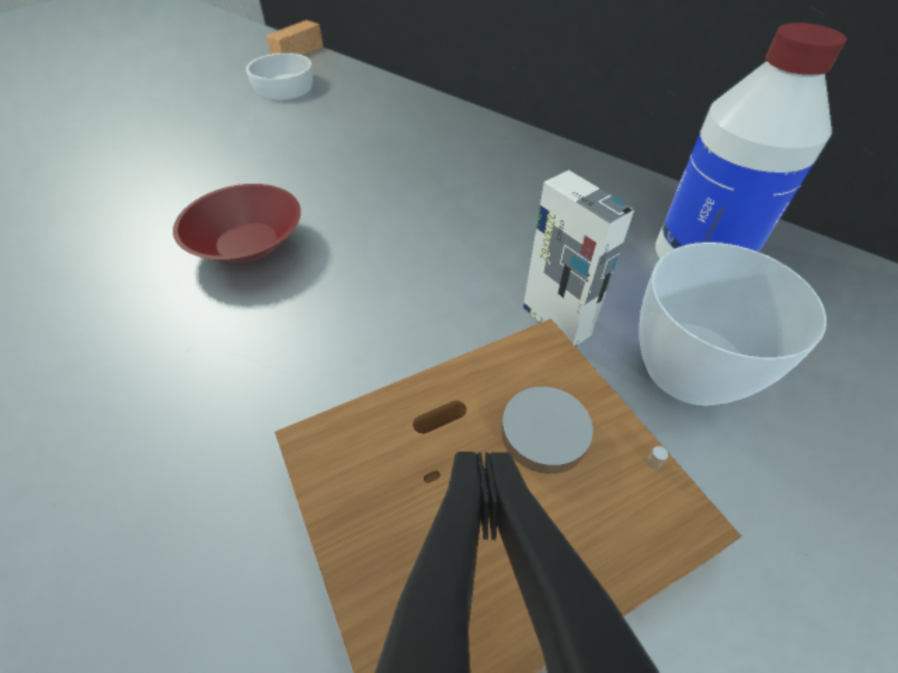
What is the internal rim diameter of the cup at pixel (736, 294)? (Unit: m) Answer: 0.08
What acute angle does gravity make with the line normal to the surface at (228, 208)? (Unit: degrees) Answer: 45
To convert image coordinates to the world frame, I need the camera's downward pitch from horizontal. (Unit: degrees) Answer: 50
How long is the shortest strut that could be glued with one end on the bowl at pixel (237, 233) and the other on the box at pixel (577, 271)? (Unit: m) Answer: 0.16
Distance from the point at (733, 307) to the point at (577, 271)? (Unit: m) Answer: 0.10
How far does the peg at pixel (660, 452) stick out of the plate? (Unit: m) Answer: 0.01
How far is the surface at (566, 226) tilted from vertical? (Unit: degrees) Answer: 0
